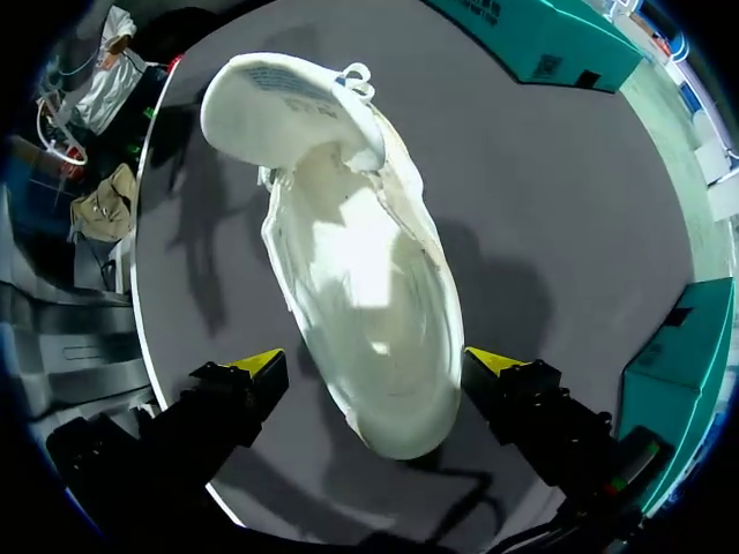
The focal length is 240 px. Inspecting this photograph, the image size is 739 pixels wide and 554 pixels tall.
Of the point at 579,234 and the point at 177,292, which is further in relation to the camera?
the point at 177,292

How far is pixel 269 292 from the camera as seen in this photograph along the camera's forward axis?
213 millimetres

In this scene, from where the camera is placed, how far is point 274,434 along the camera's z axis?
0.20 metres

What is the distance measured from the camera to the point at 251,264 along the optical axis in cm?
21.9

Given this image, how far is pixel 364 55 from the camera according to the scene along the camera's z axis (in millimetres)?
242

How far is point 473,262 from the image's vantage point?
0.20 metres

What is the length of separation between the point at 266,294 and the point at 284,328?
0.119 ft

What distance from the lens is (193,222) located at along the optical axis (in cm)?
23.5

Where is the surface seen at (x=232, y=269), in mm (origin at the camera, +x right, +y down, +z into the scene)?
(-145, 4, 220)

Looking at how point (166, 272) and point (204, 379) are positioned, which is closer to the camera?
point (204, 379)

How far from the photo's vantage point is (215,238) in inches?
8.96

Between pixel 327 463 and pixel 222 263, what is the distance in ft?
0.78

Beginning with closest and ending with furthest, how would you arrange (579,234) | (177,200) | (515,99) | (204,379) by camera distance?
(204,379)
(579,234)
(515,99)
(177,200)

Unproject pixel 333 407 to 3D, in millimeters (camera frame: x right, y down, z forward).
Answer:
(-38, 131, 196)

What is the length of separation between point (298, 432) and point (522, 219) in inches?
11.84

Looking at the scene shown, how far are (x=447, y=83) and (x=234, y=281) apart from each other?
32.6 cm

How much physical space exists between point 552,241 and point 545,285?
0.144 feet

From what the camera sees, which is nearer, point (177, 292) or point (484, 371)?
point (484, 371)

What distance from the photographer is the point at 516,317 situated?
0.618 feet

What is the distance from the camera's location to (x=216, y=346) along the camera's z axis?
21.4 centimetres

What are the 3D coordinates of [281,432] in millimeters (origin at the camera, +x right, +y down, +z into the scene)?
(-97, 172, 197)

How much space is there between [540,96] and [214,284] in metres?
0.47

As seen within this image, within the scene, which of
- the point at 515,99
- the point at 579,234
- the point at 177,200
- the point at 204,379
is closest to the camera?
the point at 204,379
